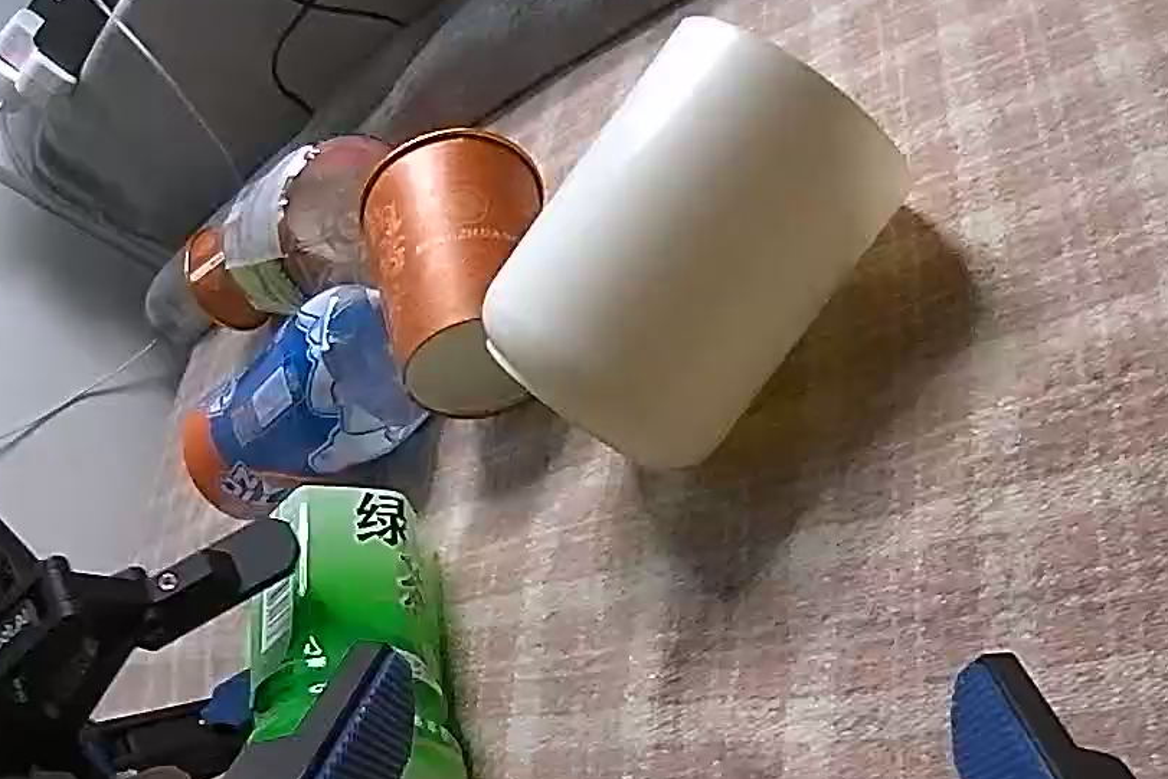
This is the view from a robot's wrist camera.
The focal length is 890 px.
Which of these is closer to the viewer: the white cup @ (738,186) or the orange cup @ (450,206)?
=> The white cup, by the look of it.
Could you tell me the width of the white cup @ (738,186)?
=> Roughly 65 millimetres.
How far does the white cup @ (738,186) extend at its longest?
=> Around 94 millimetres, longest side.
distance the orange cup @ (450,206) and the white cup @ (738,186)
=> Close to 132 millimetres.
